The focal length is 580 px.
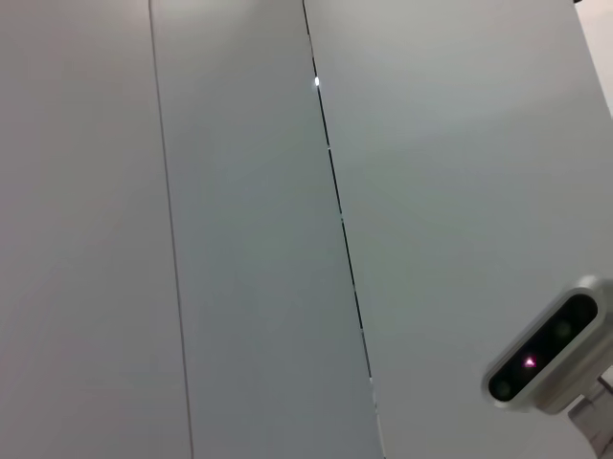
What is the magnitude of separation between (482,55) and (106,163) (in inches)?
23.31

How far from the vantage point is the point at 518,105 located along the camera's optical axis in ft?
2.718

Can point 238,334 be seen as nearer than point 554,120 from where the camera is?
Yes

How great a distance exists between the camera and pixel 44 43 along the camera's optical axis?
481 mm

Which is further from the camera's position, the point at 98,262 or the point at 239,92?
the point at 239,92

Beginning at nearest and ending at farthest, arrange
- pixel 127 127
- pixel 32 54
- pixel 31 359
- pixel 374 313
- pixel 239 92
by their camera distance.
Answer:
pixel 31 359 → pixel 32 54 → pixel 127 127 → pixel 239 92 → pixel 374 313

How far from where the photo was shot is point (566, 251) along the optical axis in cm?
78.6

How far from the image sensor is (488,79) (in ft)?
2.797

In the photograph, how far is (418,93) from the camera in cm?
90.4

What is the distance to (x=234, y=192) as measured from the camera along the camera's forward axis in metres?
0.684

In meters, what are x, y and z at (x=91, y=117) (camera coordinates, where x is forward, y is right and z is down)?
(0.508, -0.180, -0.100)

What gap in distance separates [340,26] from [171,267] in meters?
0.617

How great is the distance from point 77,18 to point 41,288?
25.5 centimetres

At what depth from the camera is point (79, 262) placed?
1.491 ft

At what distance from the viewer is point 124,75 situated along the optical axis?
56.3 cm

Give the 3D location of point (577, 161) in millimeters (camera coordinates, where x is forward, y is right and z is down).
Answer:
(790, 371, -95)

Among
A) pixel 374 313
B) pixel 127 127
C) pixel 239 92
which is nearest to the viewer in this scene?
pixel 127 127

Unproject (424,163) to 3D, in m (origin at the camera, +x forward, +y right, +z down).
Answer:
(0.889, 0.189, -0.105)

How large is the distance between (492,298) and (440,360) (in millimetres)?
119

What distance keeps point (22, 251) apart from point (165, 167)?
19.8 cm

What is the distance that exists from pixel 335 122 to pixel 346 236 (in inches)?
7.67

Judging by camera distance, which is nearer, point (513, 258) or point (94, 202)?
point (94, 202)

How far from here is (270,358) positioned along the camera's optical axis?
25.99 inches
